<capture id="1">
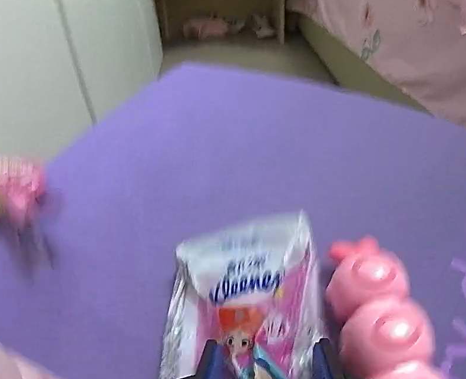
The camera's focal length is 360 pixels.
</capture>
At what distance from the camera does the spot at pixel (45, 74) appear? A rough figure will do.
I'd say 50 cm.

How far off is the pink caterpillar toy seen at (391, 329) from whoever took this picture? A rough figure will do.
Somewhere near 10 cm.

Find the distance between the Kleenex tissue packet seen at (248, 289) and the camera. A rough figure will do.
Close to 13 cm.

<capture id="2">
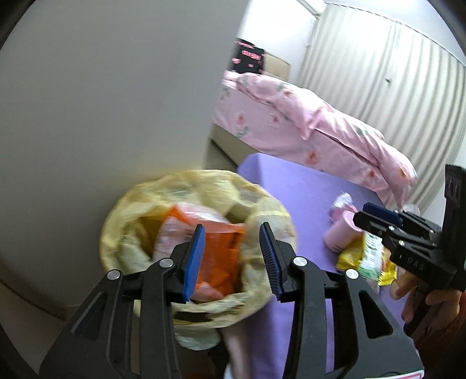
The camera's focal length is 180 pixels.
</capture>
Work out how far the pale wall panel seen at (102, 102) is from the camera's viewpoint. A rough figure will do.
Around 14 cm.

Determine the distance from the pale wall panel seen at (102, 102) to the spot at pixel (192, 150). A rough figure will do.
It's about 16 cm.

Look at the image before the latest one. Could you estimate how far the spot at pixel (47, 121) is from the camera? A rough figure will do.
About 51 cm from the camera.

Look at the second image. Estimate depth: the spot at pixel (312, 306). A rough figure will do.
About 5 cm from the camera.

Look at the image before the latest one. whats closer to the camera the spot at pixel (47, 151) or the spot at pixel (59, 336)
The spot at pixel (59, 336).

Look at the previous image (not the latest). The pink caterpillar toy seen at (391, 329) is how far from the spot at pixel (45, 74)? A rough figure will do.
It's about 57 cm.

